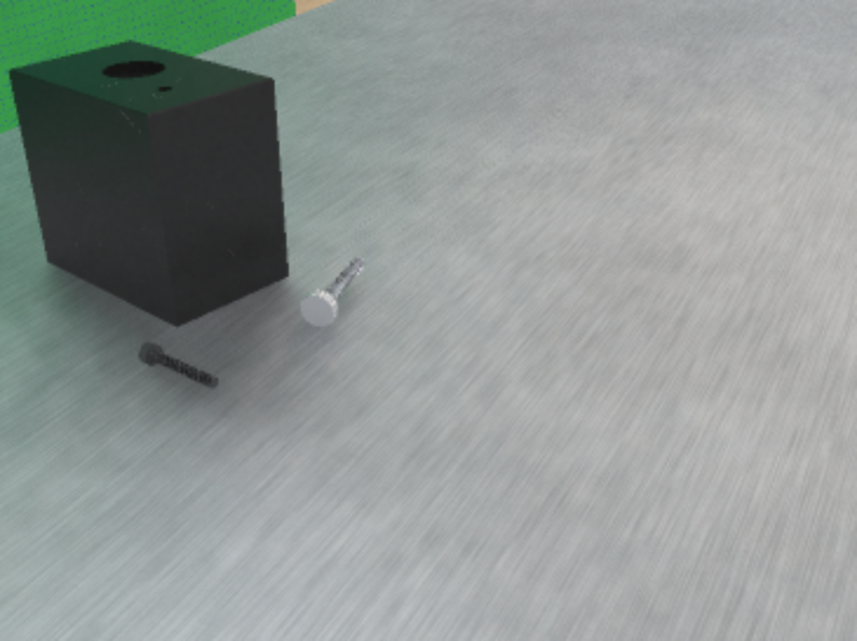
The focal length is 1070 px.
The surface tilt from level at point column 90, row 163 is 90°.
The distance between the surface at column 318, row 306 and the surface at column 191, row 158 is 4.9 centimetres.
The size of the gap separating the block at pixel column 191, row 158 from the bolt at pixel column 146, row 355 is 1.6 centimetres.
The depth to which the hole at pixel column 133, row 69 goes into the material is 0.3 centimetres.
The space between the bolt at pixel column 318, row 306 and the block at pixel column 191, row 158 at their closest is 1.7 centimetres.
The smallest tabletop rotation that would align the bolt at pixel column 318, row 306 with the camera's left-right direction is 73°.
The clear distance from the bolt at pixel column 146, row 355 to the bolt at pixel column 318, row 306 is 3.6 centimetres.
